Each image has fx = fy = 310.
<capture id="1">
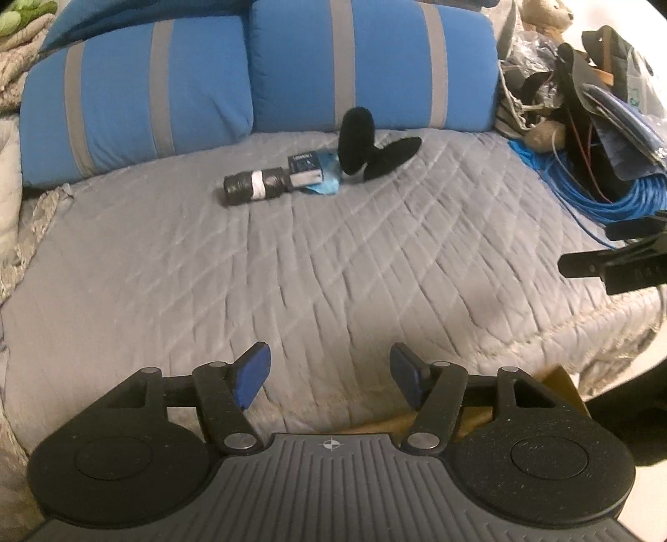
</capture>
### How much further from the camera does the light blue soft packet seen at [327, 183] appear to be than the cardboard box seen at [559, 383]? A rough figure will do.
By about 22cm.

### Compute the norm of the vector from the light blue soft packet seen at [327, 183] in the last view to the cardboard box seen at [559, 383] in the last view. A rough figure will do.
Approximately 41cm.

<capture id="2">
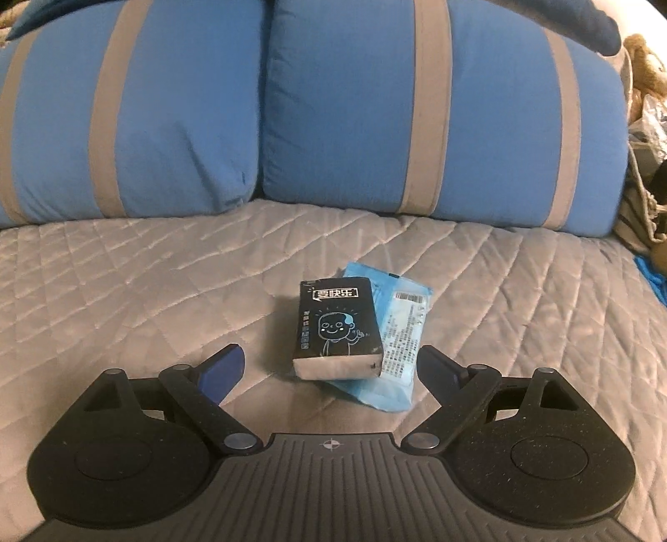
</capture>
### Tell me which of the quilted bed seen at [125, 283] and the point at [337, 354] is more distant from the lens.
I'd go with the quilted bed seen at [125, 283].

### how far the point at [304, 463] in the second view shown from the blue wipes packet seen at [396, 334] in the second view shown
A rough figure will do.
My estimate is 16cm.

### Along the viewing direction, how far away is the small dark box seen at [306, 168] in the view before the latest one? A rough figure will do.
45cm or so.

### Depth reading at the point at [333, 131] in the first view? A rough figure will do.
Roughly 62cm from the viewpoint.

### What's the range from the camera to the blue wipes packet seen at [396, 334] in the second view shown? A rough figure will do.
21cm, roughly.

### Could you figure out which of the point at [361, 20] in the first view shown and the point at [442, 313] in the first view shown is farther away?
The point at [361, 20] in the first view shown is farther.

